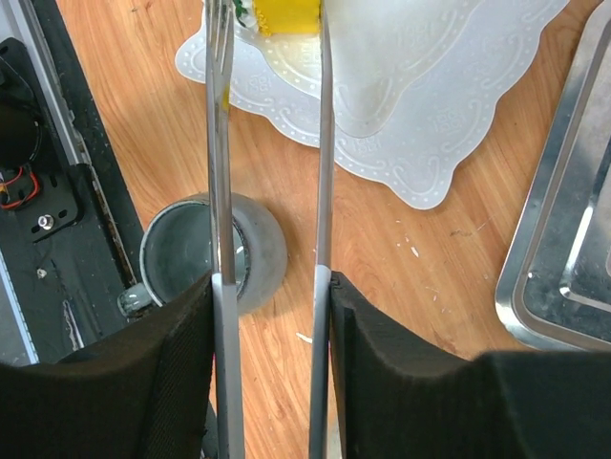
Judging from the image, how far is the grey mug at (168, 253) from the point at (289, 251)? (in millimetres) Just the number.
97
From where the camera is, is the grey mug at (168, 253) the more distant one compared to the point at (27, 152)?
No
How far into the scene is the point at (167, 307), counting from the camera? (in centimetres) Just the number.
11
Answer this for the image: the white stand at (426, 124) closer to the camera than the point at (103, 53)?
Yes
